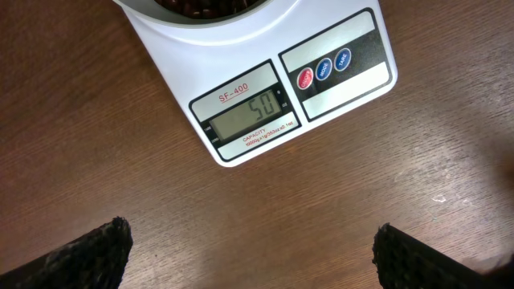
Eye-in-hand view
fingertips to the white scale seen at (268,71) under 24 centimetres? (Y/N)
Y.

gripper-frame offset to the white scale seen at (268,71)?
0.8 centimetres to the right, 3.8 centimetres up, 11.9 centimetres forward.

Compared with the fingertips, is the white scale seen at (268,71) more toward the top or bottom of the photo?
Top.

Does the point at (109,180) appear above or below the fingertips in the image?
Above.

